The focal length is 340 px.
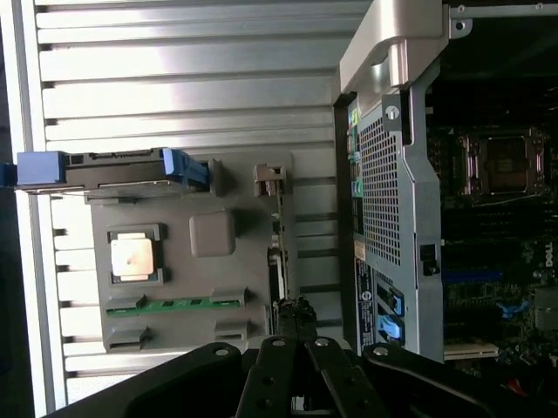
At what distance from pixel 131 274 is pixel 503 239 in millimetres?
394

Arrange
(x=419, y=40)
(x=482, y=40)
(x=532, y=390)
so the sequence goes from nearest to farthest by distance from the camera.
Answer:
(x=419, y=40) → (x=482, y=40) → (x=532, y=390)

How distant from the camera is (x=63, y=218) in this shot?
37.3 cm

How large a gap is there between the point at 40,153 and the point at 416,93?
24.4 cm

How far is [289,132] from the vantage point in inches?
14.80

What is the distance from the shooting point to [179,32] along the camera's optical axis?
1.209 feet

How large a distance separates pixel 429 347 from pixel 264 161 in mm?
238

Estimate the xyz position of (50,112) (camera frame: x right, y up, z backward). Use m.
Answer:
(-0.249, 0.109, -0.370)

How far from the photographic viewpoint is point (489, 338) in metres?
0.372

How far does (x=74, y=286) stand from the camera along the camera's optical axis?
1.234 ft

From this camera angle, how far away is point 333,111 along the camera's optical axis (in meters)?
0.363

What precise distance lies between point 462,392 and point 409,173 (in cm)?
15.7

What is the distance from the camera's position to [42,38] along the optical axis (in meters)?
0.368

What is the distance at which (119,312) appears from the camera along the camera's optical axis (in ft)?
1.133

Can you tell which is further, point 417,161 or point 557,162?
point 557,162

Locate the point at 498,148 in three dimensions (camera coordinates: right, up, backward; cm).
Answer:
(23.4, 6.9, -36.1)

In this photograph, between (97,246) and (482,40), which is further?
(97,246)
